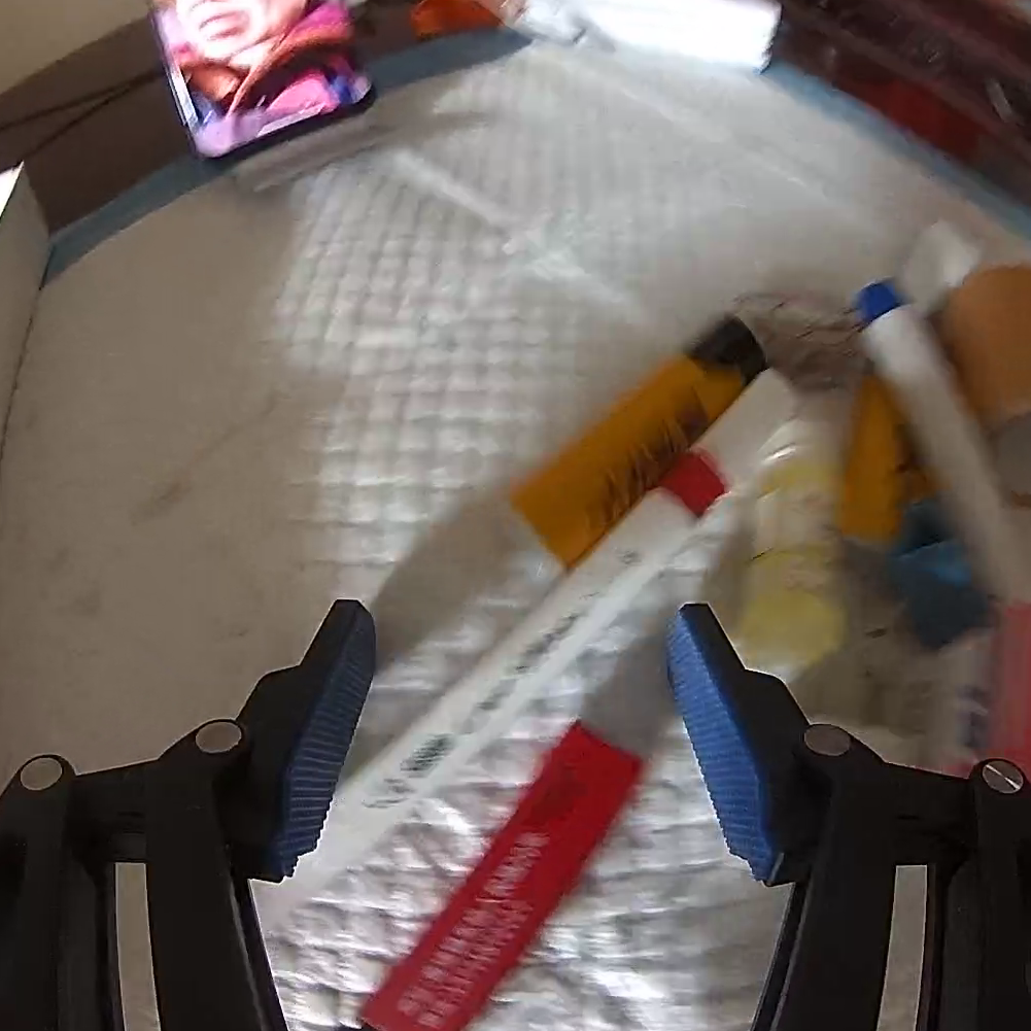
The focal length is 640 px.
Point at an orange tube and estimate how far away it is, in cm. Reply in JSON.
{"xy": [630, 443], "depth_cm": 13.1}
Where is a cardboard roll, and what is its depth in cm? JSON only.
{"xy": [1022, 391], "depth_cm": 11.4}
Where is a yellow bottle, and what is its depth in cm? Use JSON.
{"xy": [795, 536], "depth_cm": 11.8}
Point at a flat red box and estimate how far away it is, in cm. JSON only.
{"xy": [507, 906], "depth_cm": 9.7}
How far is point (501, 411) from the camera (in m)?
0.155
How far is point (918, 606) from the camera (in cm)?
11.4
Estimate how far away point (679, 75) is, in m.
0.267
